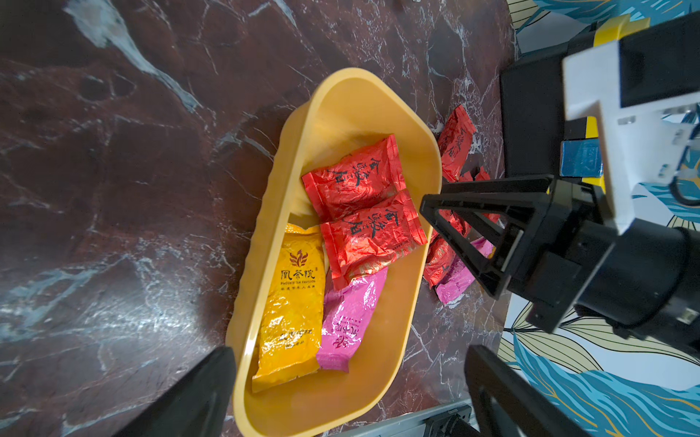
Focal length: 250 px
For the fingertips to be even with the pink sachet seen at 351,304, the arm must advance 10.9cm.
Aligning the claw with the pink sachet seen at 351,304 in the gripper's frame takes 0.3cm to the right and 8.4cm down.
